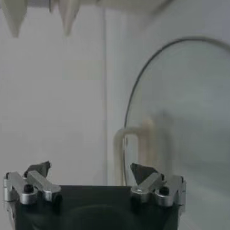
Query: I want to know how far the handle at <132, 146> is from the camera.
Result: 14.6 inches
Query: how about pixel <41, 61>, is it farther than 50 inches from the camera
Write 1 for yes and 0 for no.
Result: 0
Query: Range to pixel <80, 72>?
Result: 20.3 inches
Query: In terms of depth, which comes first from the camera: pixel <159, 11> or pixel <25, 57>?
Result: pixel <159, 11>
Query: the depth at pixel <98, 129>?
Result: 20.5 inches
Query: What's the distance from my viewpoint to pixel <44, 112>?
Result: 19.3 inches
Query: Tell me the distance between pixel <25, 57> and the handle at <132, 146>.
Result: 13.4 inches
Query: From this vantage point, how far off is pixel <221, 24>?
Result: 7.6 inches
